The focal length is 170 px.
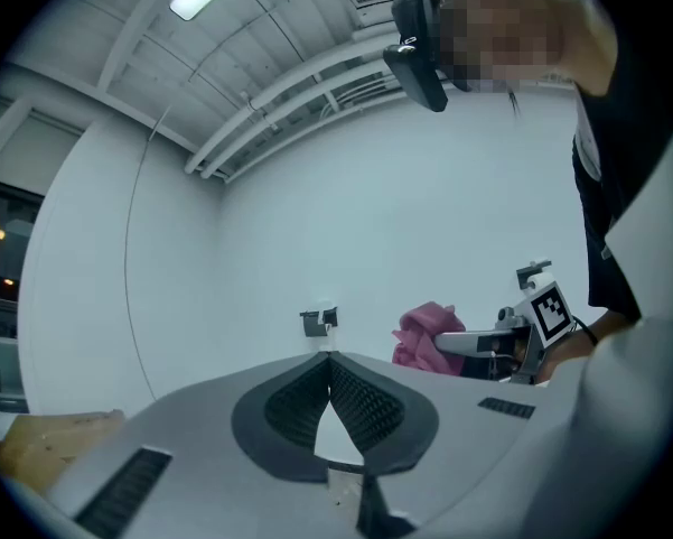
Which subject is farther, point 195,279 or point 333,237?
point 195,279

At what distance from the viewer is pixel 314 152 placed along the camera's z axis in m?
1.200

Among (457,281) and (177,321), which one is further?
(177,321)

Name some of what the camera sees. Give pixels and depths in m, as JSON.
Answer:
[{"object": "cloth", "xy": [428, 338], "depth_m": 0.205}]

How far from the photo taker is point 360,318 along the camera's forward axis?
0.871 meters

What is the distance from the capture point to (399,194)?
2.956ft

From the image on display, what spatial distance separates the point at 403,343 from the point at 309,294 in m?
0.818

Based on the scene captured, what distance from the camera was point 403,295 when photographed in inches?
31.99

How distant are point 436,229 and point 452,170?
392mm

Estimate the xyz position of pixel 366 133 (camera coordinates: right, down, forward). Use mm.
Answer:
(236, -998, 1051)

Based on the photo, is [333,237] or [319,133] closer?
[333,237]

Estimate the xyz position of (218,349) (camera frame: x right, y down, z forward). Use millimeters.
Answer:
(-1041, 720, 1239)

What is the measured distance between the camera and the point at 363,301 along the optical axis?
88.1cm

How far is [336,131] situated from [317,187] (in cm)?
56.8

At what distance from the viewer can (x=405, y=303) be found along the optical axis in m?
0.802

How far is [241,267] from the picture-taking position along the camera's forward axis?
50.02 inches

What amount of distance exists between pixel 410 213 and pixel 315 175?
73.8 centimetres

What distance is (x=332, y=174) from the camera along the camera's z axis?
1.094 meters
